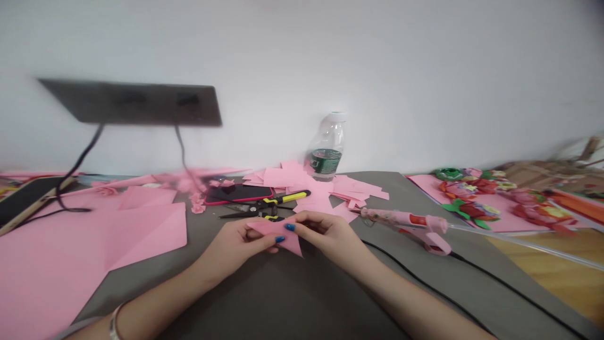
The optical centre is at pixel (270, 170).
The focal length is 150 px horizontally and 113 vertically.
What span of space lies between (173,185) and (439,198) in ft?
2.11

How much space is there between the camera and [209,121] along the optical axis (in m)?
0.28

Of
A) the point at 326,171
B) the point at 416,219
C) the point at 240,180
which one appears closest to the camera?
the point at 416,219

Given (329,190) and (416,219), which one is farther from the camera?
(329,190)

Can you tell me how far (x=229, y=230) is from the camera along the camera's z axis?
0.20 meters

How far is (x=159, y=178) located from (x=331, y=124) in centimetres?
40.5

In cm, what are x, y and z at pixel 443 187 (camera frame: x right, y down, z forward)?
(44.3, 5.8, 37.6)

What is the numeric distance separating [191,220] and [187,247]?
0.06 metres

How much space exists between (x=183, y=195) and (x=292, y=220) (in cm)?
24.9

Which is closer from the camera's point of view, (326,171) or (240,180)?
(326,171)

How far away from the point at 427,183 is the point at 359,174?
18.0 centimetres

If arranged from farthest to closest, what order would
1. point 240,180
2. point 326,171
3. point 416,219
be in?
point 240,180 > point 326,171 > point 416,219

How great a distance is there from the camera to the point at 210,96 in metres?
0.24

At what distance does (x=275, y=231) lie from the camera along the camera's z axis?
21.3cm

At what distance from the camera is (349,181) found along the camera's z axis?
0.39 m

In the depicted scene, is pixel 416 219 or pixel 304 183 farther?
pixel 304 183

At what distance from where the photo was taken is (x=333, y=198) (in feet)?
1.10

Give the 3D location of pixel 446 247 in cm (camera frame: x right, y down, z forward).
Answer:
(27.0, 15.5, 22.5)

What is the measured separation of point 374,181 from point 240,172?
14.35 inches

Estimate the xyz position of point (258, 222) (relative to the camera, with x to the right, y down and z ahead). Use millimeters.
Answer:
(-17, 99, 213)

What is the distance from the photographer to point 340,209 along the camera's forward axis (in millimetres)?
307

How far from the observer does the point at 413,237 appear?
0.26 meters

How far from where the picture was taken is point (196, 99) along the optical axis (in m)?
0.24
